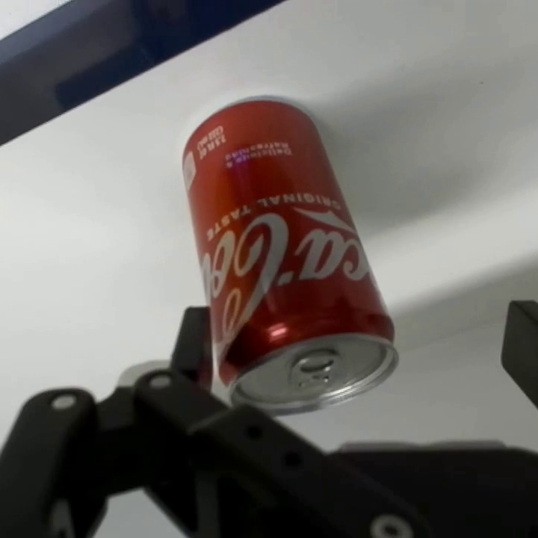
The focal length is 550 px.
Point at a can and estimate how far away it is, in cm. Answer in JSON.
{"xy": [281, 194], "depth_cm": 18.3}
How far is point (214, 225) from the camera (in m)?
0.188
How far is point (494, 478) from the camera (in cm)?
8.7
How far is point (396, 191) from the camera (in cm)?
26.9
